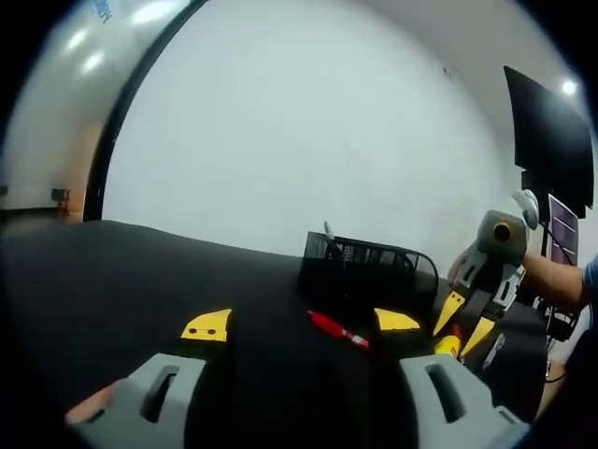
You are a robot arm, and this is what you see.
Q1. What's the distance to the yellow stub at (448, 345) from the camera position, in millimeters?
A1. 130mm

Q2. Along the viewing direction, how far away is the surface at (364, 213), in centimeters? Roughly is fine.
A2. 72cm

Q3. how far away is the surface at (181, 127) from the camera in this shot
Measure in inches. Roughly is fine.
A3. 19in

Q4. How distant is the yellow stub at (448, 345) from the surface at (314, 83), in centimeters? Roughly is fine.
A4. 81cm

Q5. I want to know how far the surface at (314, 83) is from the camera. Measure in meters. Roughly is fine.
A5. 0.60m

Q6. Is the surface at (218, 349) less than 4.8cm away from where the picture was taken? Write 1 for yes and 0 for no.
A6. 0

